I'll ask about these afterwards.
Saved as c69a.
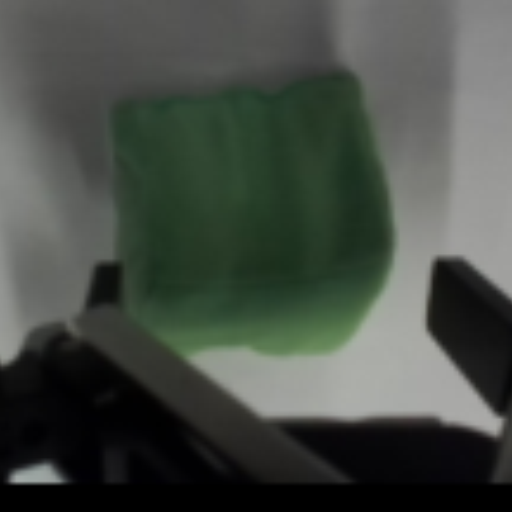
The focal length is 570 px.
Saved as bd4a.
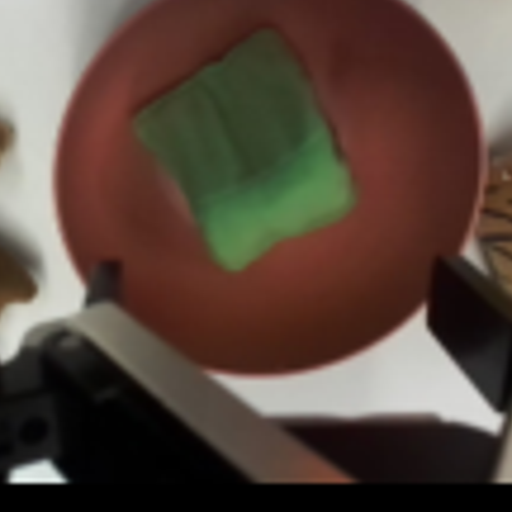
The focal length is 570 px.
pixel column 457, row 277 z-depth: 14.3 cm
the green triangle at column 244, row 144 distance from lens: 24.0 cm
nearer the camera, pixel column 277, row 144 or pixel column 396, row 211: pixel column 277, row 144
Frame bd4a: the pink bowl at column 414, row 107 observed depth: 25.8 cm
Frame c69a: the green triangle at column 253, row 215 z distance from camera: 16.5 cm
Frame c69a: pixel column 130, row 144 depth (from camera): 16.8 cm
